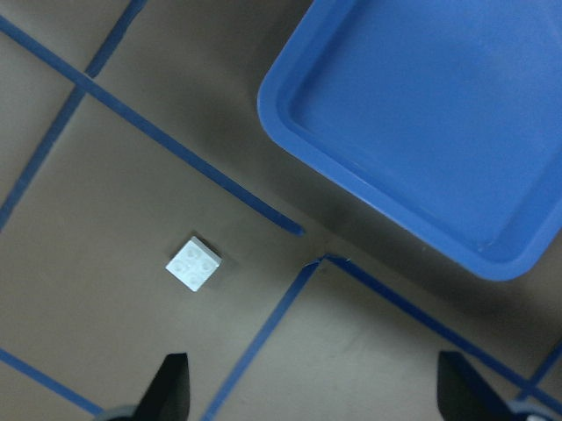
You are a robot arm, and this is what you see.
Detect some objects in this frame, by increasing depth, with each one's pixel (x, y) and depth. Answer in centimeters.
1. white cube: [195, 262]; 34.2 cm
2. blue plastic tray: [444, 117]; 34.7 cm

